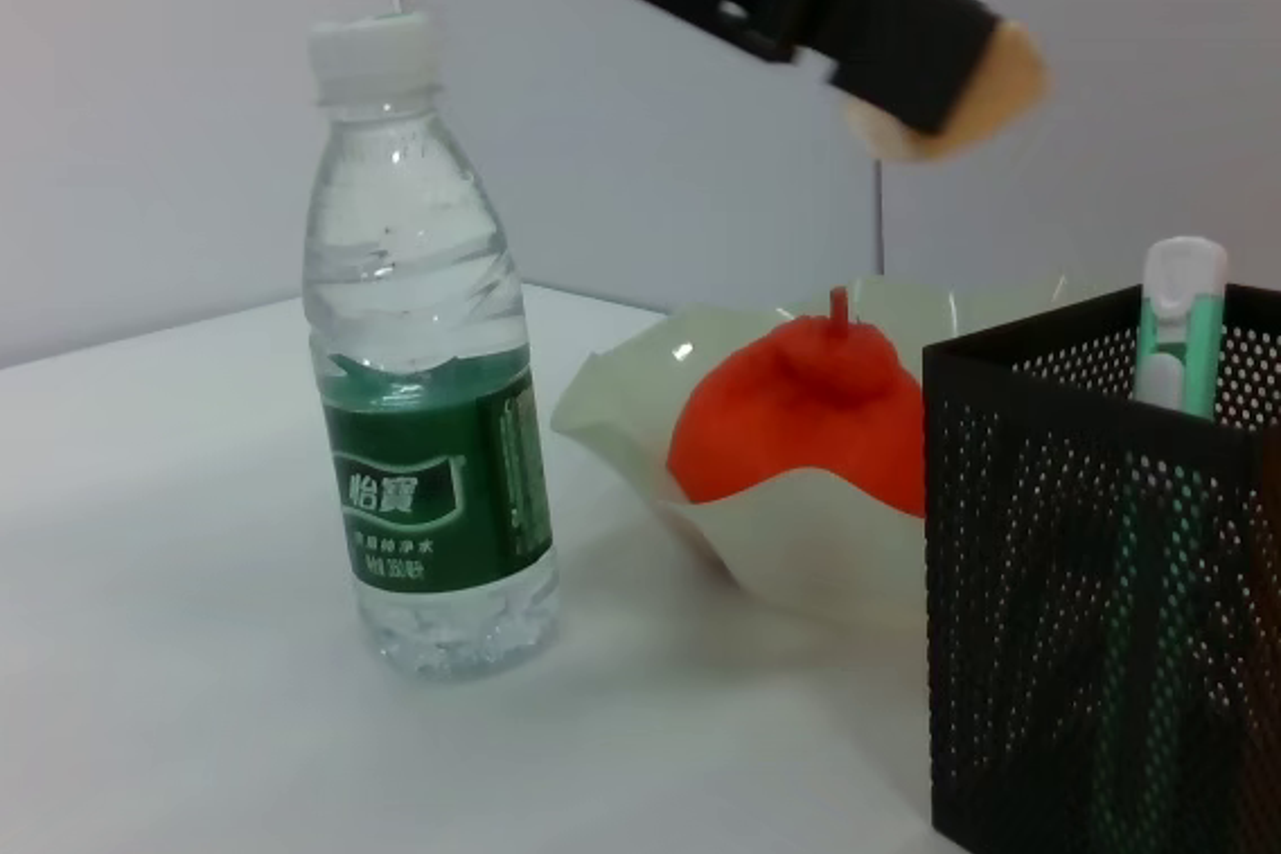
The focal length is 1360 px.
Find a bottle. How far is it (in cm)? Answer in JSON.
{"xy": [411, 282], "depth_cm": 35.4}
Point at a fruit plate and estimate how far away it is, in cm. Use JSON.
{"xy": [801, 541], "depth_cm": 36.3}
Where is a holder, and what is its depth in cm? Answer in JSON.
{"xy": [1103, 530], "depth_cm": 23.5}
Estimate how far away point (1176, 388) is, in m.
0.28
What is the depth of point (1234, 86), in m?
0.46
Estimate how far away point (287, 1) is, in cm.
84.6
